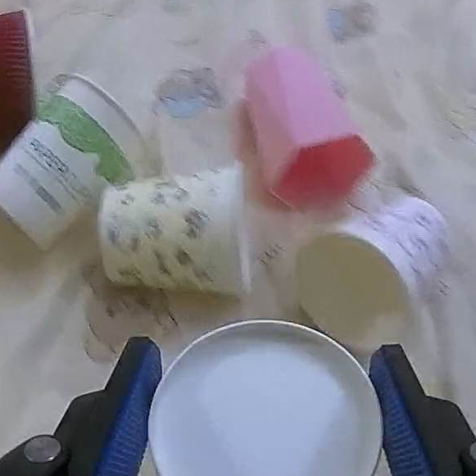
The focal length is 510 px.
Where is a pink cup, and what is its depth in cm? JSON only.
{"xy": [306, 128], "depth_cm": 28.0}
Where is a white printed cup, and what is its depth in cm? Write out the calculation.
Position in the image: (365, 266)
Edge pixels: (314, 235), (420, 292)
Apparent size = √((420 - 314)² + (292 - 235)²) = 120 px
Real size ≈ 5.8 cm
Distance = focal length × real size / apparent size = 510 × 5.8 / 120 = 24.6 cm
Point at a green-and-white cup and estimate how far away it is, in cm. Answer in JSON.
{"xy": [64, 164], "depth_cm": 24.8}
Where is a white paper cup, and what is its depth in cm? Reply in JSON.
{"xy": [263, 438], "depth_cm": 9.0}
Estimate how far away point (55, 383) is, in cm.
23.6
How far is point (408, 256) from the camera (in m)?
0.236
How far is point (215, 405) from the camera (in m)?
0.094
